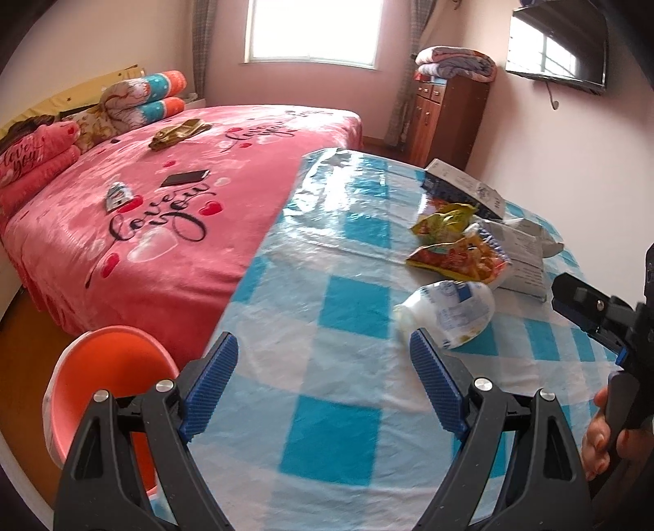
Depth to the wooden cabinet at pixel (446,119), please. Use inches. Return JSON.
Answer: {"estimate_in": 49.8}
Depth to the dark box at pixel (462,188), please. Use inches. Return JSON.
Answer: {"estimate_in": 11.6}
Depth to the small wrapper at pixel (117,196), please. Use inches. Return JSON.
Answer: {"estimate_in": 19.5}
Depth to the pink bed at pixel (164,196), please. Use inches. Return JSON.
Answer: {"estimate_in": 20.2}
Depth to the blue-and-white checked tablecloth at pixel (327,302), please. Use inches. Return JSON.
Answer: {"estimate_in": 8.0}
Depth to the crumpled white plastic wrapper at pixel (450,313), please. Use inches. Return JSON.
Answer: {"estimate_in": 7.3}
